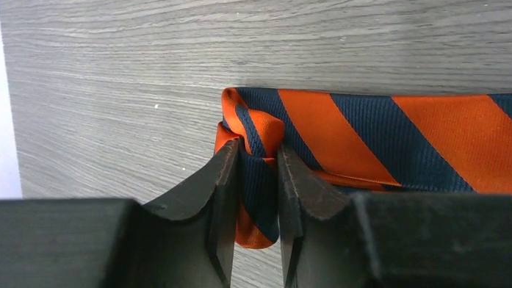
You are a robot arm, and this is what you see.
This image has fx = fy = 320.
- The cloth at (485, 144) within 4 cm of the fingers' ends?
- Nope
